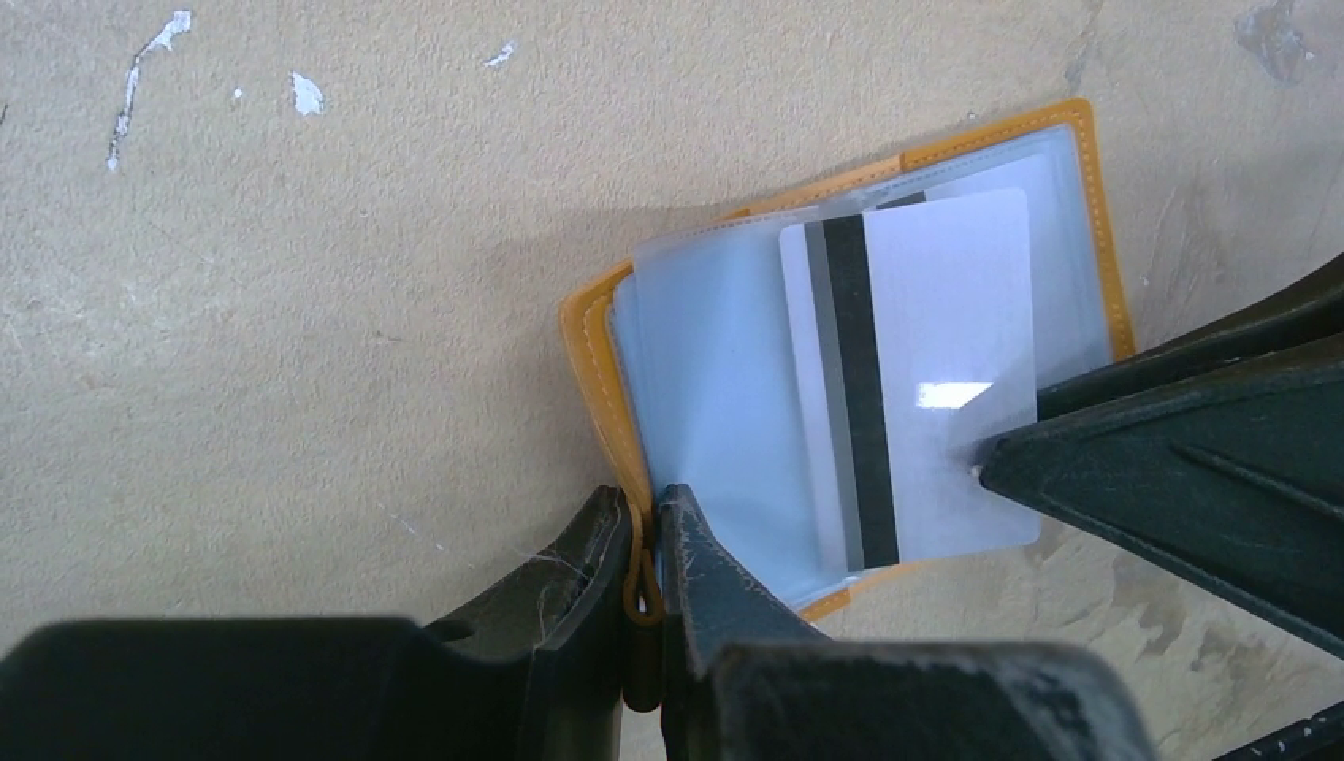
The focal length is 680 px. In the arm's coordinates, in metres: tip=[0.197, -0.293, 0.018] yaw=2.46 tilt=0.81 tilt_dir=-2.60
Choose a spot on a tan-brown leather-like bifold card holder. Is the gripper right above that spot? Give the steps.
Tan-brown leather-like bifold card holder: at (585, 308)
Going straight down, the gripper lands at: (636, 493)
Gap right in the image: about -0.013 m
Gap up in the image: about 0.041 m
Image right, in the arm's axes = (cos(yaw), sin(yaw)) = (cos(2.46), sin(2.46)) = (-0.777, 0.630)
Image up, in the arm's axes = (-sin(yaw), cos(yaw)) = (-0.630, -0.777)
Move = gap right * image right + gap up * image up = -0.013 * (-0.777, 0.630) + 0.041 * (-0.630, -0.777) = (-0.016, -0.040) m
New position = tip + move = (0.197, -0.293) + (-0.016, -0.040) = (0.181, -0.333) m
Length of the move = sqrt((-0.016)^2 + (-0.040)^2) = 0.043 m
Lined up (within 0.02 m)? 0.043 >= 0.02, so no
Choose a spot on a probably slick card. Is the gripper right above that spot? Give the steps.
Probably slick card: at (907, 273)
Going straight down, the gripper lands at: (636, 493)
Gap right in the image: about 0.058 m
Gap up in the image: about 0.049 m
Image right, in the arm's axes = (cos(yaw), sin(yaw)) = (cos(2.46), sin(2.46)) = (-0.777, 0.630)
Image up, in the arm's axes = (-sin(yaw), cos(yaw)) = (-0.630, -0.777)
Move = gap right * image right + gap up * image up = 0.058 * (-0.777, 0.630) + 0.049 * (-0.630, -0.777) = (-0.076, -0.002) m
New position = tip + move = (0.197, -0.293) + (-0.076, -0.002) = (0.121, -0.295) m
Length of the move = sqrt((-0.076)^2 + (-0.002)^2) = 0.076 m
Lined up (within 0.02 m)? 0.076 >= 0.02, so no
